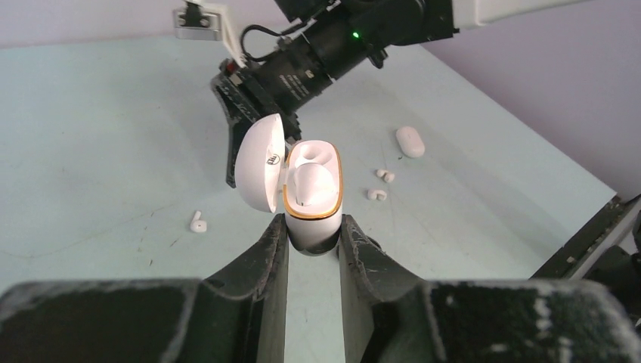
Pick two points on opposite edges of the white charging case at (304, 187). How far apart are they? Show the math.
Physical span ~ 4.8 cm
Edge pixels: (246, 133), (340, 221)
Span in the image = sqrt((340 - 246)**2 + (221 - 133)**2) = 129 px
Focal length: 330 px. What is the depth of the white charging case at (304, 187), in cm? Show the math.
Distance = focal length * physical span / span in the image = 330 * 4.8 / 129 = 12.3 cm
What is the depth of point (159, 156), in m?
0.433
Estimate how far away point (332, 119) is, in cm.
56.7
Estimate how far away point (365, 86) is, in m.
0.659
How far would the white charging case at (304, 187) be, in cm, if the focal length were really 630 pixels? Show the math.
Distance = focal length * physical span / span in the image = 630 * 4.8 / 129 = 23.4 cm
